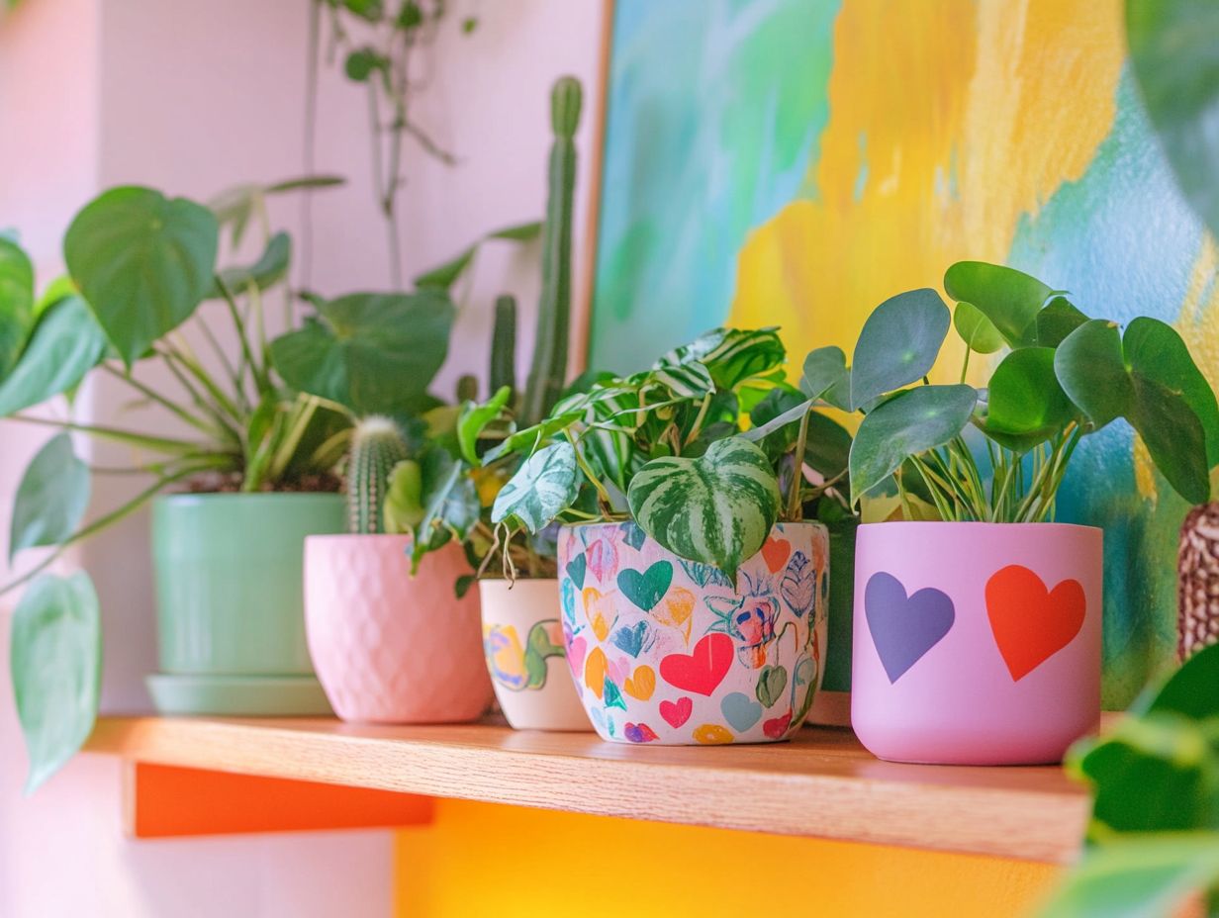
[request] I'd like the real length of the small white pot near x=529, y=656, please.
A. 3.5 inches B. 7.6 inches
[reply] A
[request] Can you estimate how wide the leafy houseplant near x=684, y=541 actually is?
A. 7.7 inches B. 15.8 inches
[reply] A
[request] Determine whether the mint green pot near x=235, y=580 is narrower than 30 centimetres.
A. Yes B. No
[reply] A
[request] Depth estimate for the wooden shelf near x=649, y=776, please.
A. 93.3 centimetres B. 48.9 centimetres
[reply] A
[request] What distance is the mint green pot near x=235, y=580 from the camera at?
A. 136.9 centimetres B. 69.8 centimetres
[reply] A
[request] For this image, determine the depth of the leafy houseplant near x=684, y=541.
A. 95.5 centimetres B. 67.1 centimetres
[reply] A
